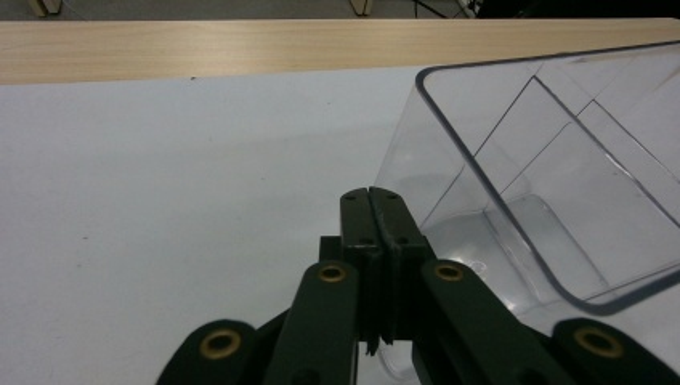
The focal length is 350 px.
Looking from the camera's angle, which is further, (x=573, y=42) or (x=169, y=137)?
(x=573, y=42)

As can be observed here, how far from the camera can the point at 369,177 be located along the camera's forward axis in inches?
7.60

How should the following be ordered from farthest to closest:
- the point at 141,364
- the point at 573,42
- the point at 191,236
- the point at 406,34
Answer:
the point at 573,42, the point at 406,34, the point at 191,236, the point at 141,364

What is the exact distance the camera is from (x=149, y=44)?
25.8 cm

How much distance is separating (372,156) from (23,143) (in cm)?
17.6

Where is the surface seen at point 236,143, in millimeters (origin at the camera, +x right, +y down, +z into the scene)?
(-57, -27, 191)

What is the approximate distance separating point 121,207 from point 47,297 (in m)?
0.044

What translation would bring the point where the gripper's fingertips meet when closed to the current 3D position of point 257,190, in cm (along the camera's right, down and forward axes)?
(-5.1, -0.9, 6.3)

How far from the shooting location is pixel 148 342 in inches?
5.12

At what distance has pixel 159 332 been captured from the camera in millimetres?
133

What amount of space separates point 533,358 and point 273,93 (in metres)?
0.203

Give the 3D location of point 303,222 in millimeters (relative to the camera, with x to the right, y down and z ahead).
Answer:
(-18, 14, 171)

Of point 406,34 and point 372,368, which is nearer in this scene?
point 372,368

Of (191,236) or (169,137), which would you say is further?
(169,137)

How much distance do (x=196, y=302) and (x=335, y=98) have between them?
0.479 feet

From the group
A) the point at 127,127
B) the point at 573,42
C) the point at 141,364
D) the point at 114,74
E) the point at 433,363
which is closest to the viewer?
the point at 433,363

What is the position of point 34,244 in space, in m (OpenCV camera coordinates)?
(-0.126, 0.021, 0.143)

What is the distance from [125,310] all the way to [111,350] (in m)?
0.015

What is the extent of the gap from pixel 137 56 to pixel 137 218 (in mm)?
152

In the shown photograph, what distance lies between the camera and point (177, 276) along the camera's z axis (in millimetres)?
146

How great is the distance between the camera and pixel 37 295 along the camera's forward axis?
13.2cm

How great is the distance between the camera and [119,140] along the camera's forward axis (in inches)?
7.04

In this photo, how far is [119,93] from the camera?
0.196 m

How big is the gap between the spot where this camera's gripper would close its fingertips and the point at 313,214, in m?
0.065

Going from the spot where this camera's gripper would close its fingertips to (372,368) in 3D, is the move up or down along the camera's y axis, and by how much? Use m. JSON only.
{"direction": "down", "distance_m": 0.057}

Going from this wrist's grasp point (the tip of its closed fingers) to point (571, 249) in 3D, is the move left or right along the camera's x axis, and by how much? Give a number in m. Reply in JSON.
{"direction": "right", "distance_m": 0.119}

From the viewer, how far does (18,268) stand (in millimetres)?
137
